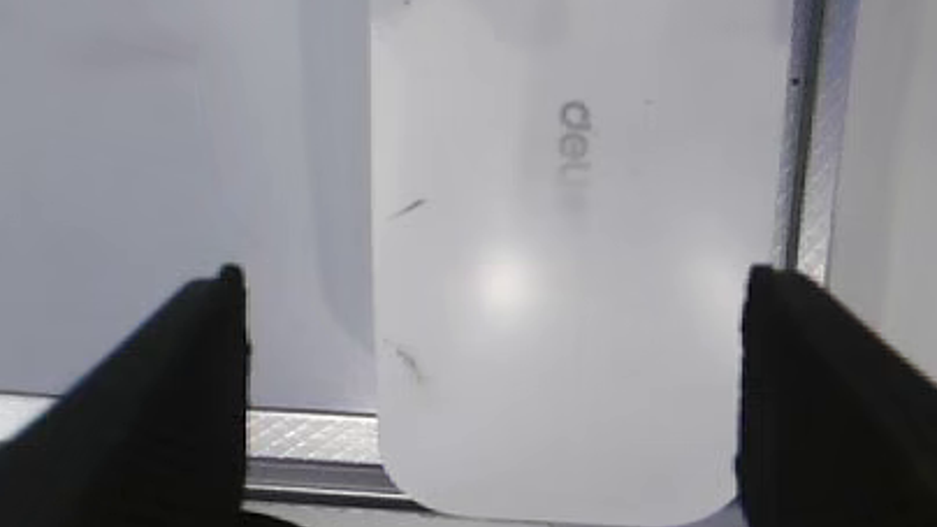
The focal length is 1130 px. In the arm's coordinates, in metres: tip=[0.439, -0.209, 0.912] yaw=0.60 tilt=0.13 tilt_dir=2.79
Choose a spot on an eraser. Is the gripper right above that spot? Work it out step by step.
Eraser: pixel (585, 110)
Spot straight below the gripper: (504, 176)
Gap right in the image ≈ 0.012 m
Gap up in the image ≈ 0.010 m
Image right, in the arm's axes = (cos(yaw), sin(yaw)) = (cos(0.60), sin(0.60)) = (0.825, 0.565)
Image up, in the arm's axes = (-sin(yaw), cos(yaw)) = (-0.565, 0.825)
Move = gap right × image right + gap up × image up = 0.012 × (0.825, 0.565) + 0.010 × (-0.565, 0.825) = (0.004, 0.015) m
Target = tip + move = (0.439, -0.209) + (0.004, 0.015) = (0.443, -0.194) m
Distance to move = √(0.004² + 0.015²) = 0.016 m
Lined up (within 0.02 m)? 0.016 < 0.02, so yes
